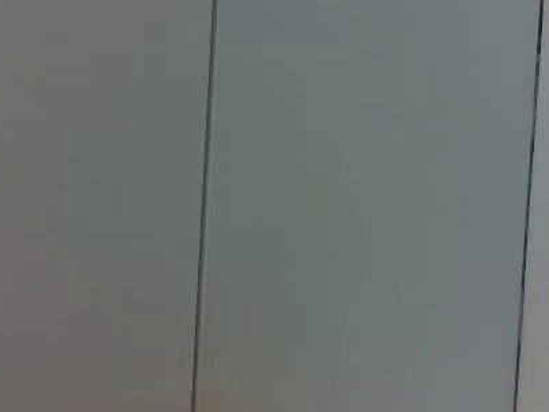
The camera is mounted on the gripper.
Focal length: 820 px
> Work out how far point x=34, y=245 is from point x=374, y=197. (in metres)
0.254 m
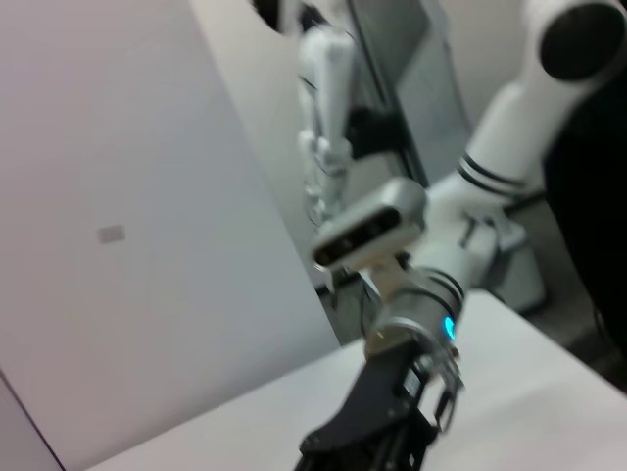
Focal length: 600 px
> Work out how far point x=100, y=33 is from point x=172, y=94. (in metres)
0.102 m
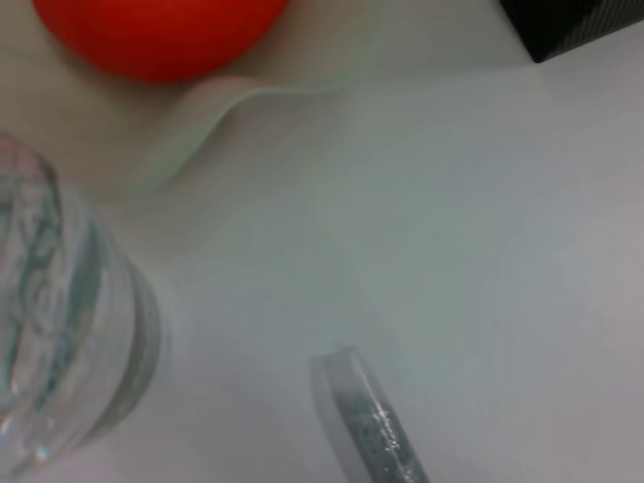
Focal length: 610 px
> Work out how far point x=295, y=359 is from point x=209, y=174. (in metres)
0.069 m
